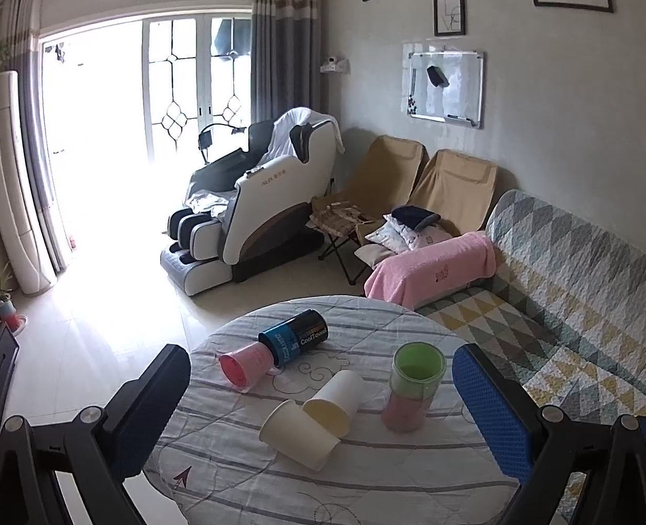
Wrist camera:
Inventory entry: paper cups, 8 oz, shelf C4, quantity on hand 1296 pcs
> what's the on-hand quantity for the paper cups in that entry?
1296 pcs
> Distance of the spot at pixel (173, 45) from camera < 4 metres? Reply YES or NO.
YES.
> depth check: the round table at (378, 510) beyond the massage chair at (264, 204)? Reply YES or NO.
NO.
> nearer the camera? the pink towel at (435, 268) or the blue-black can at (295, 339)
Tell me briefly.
The blue-black can is the nearer one.
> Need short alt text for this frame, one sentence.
A gripper reaches over a round table with several cups on it in a bright living room.
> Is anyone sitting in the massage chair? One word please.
No
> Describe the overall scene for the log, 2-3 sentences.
A gripper's two jaws frame a round table with a striped cover and several cups, some lying on their sides. Behind it are a sofa with a patterned cover, two tan folding chairs and a massage chair. Bright daylight comes in through a wide opening with curtains on the left.
